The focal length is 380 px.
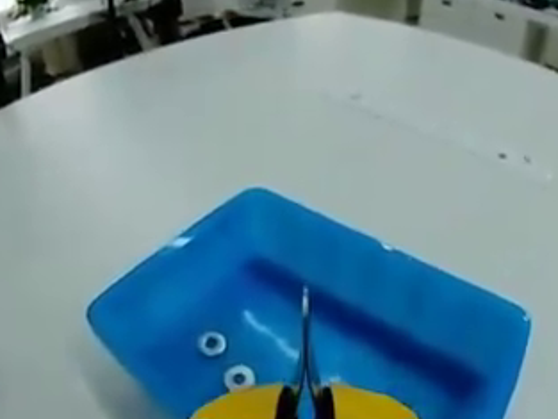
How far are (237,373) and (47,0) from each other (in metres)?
3.169

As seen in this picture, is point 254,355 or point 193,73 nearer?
point 254,355

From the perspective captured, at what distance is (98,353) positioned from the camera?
0.188m

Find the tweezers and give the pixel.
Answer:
(305, 345)

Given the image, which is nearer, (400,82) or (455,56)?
(400,82)

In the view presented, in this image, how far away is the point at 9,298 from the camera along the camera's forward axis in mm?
216

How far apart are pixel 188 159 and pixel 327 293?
20.1cm

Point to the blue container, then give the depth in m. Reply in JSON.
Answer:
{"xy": [441, 305], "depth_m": 0.166}

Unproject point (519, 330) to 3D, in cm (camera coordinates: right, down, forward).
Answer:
(10.5, 5.4, 13.5)

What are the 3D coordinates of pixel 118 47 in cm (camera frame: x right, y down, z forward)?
(-84.7, -83.9, 171.6)

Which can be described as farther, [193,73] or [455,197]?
[193,73]

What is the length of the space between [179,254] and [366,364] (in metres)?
0.112

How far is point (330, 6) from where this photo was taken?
277.6 centimetres

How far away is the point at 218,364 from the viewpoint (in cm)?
18.4

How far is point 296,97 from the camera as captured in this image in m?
0.461

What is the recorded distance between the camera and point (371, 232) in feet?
0.865

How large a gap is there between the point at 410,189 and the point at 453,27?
2422 mm

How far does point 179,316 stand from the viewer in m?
0.197

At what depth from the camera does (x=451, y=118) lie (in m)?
0.415
